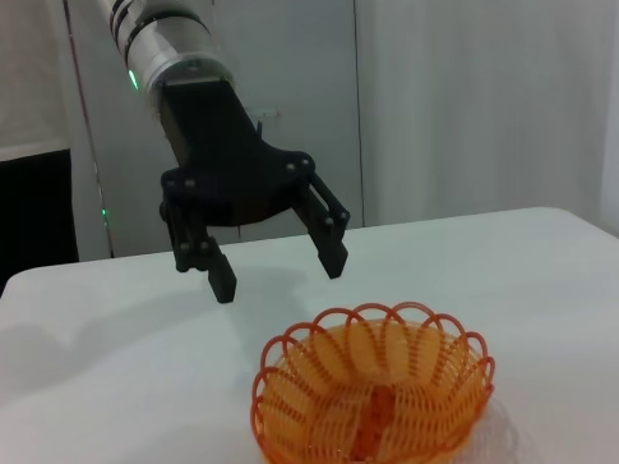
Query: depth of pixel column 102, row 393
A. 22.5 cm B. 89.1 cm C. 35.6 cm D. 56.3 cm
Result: D
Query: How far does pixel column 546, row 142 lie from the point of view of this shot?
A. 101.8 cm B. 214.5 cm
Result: A
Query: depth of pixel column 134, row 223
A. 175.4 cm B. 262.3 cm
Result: A
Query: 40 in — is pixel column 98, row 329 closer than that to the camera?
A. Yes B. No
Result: A
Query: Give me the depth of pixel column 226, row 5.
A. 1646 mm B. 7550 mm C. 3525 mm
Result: A
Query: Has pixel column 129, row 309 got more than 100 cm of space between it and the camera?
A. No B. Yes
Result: A
